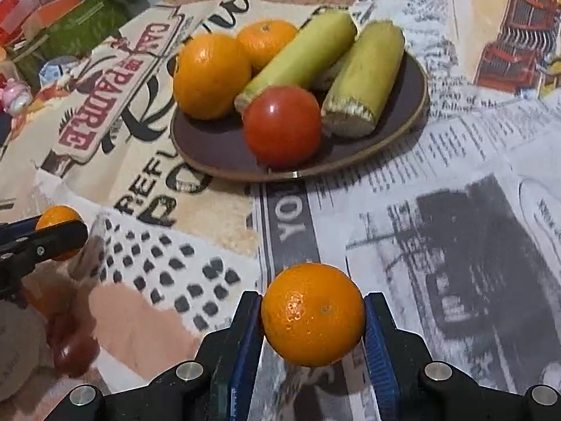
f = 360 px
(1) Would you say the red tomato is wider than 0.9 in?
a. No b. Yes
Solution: b.
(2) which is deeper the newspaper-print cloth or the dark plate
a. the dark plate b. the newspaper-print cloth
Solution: a.
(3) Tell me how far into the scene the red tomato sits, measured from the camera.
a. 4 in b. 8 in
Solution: b.
